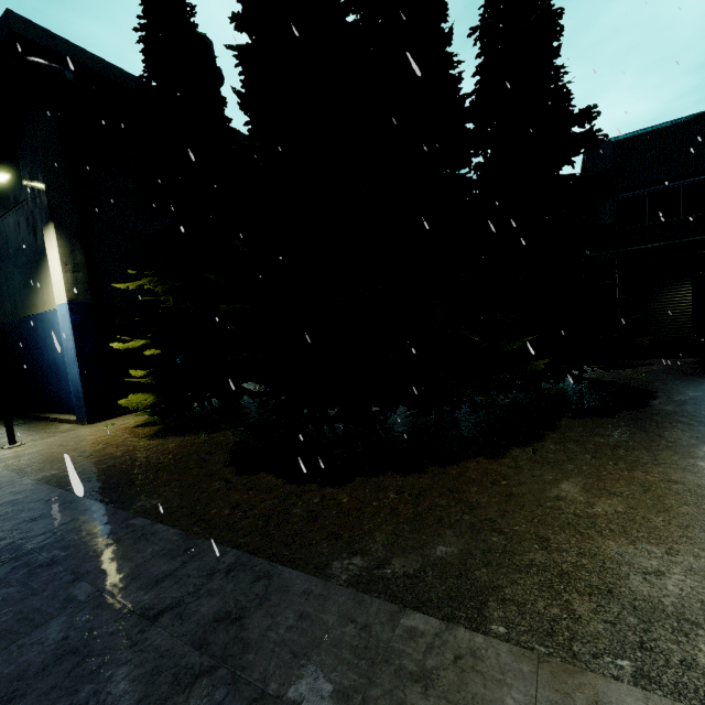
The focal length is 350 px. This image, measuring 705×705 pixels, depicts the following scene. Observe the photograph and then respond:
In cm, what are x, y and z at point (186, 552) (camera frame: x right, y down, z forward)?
(-234, 283, 498)

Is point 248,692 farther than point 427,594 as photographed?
No

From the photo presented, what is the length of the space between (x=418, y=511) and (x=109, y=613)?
4179 mm

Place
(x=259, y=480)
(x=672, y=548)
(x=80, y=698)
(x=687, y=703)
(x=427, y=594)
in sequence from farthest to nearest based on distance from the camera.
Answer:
(x=259, y=480), (x=672, y=548), (x=427, y=594), (x=80, y=698), (x=687, y=703)

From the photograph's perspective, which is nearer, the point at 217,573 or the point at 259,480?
the point at 217,573

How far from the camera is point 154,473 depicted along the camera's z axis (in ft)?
28.2

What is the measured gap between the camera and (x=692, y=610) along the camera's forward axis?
3.43m

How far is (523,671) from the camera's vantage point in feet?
9.43

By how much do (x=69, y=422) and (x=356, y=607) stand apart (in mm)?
17616

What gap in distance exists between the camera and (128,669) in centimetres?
328

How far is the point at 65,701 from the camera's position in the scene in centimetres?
304

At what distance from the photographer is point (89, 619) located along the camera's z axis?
155 inches

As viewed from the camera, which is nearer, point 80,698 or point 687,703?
point 687,703

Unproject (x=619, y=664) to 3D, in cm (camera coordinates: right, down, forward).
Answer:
(227, 266, 300)

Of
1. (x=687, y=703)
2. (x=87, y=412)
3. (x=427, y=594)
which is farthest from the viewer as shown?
(x=87, y=412)

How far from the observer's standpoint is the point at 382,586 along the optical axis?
13.6ft

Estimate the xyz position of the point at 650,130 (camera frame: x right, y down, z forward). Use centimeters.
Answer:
(1305, -972, 1544)

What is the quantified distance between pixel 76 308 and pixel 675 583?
1927 cm

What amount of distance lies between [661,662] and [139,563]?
19.2 ft

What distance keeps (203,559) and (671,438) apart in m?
9.16

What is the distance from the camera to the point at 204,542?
5180mm

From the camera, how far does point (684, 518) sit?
4809mm

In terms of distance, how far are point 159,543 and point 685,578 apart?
6.67 metres
